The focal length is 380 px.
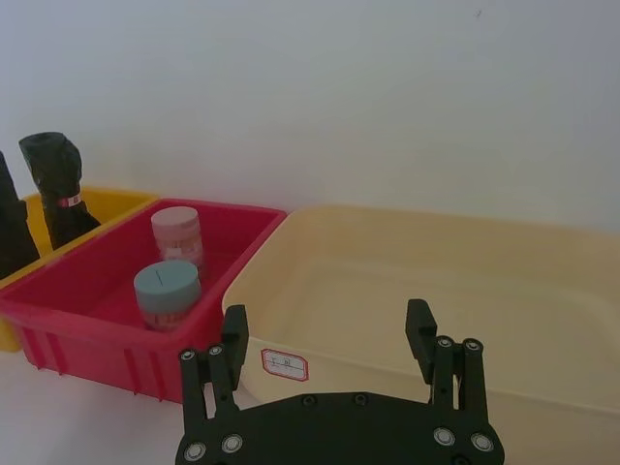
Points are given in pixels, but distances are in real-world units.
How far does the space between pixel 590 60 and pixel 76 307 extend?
54.3 cm

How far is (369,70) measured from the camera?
39.6 cm

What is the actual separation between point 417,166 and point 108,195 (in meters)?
0.406

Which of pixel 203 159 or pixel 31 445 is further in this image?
pixel 203 159

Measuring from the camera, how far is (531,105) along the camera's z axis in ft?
1.229

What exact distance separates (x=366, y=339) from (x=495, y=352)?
11.9 cm

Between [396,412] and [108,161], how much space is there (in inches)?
21.31

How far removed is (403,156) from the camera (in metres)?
0.427

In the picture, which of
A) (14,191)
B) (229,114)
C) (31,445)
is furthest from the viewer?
(229,114)

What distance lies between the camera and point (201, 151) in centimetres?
48.7

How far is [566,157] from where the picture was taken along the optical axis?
1.270 feet

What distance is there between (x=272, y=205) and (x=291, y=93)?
142mm

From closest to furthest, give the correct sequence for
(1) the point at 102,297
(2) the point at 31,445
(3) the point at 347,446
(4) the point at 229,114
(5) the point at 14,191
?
(3) the point at 347,446
(2) the point at 31,445
(5) the point at 14,191
(1) the point at 102,297
(4) the point at 229,114

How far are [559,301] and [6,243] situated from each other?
0.557 meters

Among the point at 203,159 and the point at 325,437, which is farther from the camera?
the point at 203,159

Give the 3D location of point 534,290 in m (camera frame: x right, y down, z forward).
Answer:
(0.251, 0.065, 0.426)

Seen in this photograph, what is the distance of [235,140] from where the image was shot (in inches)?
18.48

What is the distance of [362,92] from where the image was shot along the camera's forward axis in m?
0.408

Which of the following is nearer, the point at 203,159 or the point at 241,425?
the point at 241,425

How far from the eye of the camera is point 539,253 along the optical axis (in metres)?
0.417

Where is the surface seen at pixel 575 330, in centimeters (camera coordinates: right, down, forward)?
(26.1, 9.7, 37.3)

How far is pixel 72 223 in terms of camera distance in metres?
0.442

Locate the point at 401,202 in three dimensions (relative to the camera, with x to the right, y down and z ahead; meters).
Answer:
(0.106, -0.035, 0.450)
